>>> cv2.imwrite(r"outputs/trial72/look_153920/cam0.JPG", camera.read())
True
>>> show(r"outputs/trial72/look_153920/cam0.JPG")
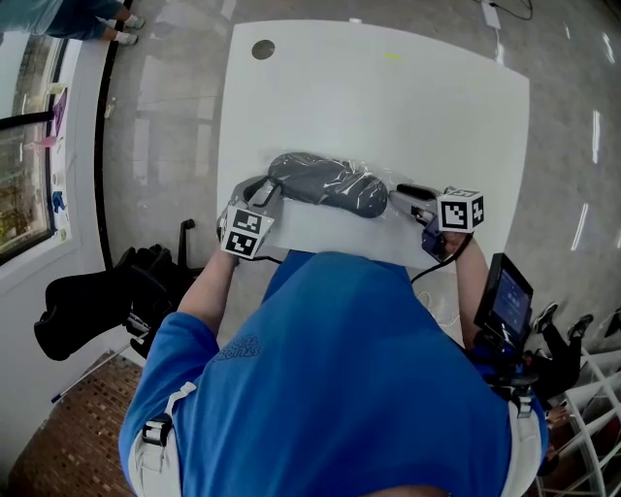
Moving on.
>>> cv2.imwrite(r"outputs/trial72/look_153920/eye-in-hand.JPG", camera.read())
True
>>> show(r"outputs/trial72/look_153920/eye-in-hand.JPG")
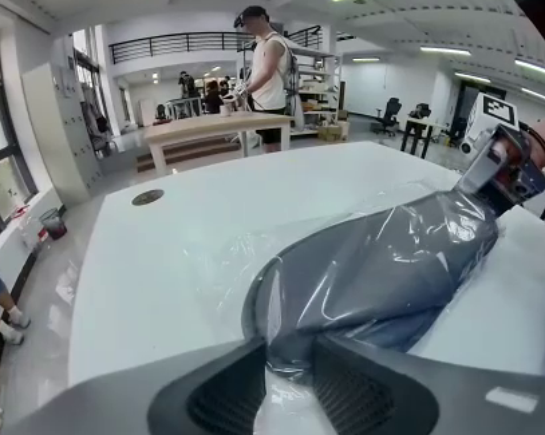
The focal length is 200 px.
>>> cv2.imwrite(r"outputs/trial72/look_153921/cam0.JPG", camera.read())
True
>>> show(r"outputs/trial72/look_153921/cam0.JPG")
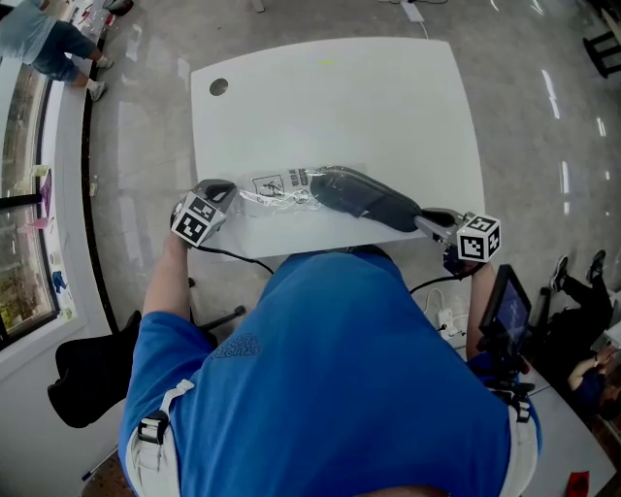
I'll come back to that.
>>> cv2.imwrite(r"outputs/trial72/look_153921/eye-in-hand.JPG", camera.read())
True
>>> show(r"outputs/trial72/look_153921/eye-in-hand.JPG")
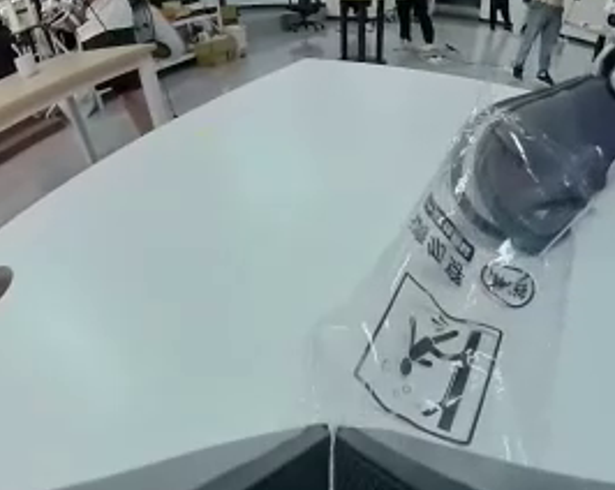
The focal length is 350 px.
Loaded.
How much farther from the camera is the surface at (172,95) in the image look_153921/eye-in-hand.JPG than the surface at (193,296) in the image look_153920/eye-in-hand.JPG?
3.04 m

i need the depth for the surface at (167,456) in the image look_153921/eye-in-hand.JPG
0.15 m

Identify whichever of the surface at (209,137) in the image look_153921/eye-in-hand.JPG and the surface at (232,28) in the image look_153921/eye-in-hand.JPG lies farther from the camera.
The surface at (232,28) in the image look_153921/eye-in-hand.JPG

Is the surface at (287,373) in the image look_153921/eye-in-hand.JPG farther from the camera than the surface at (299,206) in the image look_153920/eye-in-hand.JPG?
No

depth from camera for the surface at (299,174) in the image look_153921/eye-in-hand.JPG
0.34 m

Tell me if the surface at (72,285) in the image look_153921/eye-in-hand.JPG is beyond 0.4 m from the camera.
No

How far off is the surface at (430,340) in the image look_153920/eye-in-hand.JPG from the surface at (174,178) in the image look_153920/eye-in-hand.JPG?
0.46 m

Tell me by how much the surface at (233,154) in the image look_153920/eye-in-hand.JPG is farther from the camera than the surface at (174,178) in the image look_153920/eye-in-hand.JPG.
3.09 m

